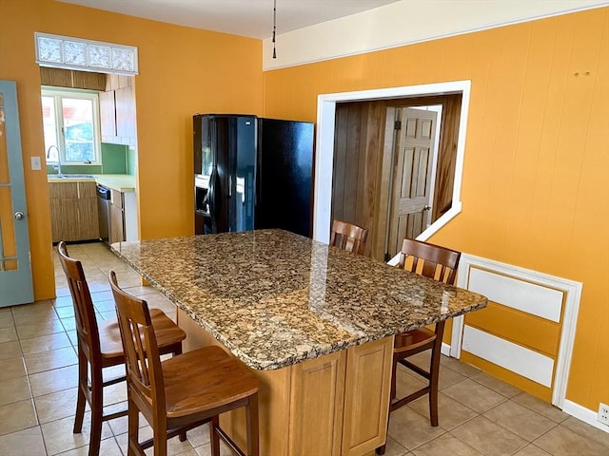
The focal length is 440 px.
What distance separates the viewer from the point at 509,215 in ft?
9.31

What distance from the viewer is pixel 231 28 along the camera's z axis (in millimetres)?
4410

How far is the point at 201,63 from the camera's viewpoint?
14.9 feet

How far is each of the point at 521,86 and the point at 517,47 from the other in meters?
0.24

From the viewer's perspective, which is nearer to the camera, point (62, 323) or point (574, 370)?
point (574, 370)

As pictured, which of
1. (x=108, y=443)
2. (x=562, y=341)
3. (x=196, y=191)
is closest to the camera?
(x=108, y=443)

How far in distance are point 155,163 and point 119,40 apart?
1170 millimetres

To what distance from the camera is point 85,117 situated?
20.9 ft

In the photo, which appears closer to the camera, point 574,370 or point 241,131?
point 574,370

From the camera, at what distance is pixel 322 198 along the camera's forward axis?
4.49m

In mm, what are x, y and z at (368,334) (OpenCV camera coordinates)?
(214, 356, 1462)

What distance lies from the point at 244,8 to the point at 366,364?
3.18m

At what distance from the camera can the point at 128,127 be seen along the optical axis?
4.64 meters

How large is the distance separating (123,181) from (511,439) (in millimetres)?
4949

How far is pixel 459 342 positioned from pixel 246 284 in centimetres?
198

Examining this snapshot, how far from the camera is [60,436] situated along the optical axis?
2.24 meters

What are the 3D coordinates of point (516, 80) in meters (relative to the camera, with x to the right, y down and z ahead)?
(1.31, -0.92, 2.73)

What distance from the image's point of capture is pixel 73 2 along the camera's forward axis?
373 cm

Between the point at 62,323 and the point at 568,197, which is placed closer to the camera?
the point at 568,197

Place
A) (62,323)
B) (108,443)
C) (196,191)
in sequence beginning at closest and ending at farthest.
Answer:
(108,443) < (62,323) < (196,191)

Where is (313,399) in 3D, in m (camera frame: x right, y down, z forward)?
(0.03, 0.65, 1.67)

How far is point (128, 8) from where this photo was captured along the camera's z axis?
385cm

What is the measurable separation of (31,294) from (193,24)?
9.67 feet
